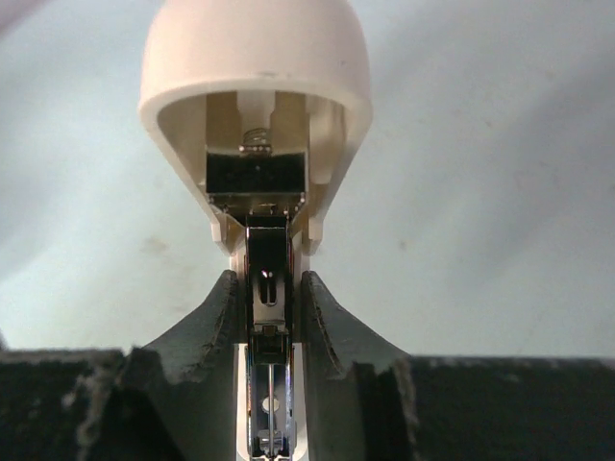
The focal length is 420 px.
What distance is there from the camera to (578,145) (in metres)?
0.356

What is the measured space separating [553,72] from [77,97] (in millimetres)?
484

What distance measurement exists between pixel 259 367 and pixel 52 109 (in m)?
0.462

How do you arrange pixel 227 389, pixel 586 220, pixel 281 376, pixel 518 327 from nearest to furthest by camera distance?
pixel 227 389 < pixel 281 376 < pixel 518 327 < pixel 586 220

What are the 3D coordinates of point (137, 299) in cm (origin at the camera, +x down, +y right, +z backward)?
(6.1, -15.1, -35.7)

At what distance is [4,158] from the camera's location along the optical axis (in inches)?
17.03

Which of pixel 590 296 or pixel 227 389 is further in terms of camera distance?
pixel 590 296

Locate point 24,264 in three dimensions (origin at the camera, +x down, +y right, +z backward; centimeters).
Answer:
(3.4, -27.9, -38.3)

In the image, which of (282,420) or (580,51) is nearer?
(282,420)

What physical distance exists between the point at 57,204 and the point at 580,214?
0.473 m

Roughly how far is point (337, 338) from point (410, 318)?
25.3 centimetres

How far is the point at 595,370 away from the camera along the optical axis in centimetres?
3.5

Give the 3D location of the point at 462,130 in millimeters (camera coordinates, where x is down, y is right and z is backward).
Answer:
(-88, 135, -374)

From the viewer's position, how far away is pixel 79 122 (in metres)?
0.435

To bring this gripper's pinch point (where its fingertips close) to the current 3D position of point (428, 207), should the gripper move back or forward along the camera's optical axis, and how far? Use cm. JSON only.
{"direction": "forward", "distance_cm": 20.4}

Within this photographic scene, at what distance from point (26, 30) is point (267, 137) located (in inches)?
23.47

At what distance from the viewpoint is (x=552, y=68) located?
0.384 metres

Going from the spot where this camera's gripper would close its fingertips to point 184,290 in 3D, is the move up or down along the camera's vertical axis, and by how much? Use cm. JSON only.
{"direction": "down", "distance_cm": 3.4}

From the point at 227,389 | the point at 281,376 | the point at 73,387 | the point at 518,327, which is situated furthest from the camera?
the point at 518,327

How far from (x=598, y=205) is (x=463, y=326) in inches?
5.64

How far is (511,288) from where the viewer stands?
323 mm

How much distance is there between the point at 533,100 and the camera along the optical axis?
37.6 cm

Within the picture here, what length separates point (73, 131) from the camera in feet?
1.418

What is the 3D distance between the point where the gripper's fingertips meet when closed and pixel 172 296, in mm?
234

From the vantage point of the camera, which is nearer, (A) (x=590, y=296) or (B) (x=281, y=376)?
(B) (x=281, y=376)

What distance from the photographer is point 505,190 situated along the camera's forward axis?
35.0cm

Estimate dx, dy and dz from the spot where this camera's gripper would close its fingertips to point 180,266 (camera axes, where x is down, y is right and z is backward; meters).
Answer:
(0.014, -0.101, -0.214)
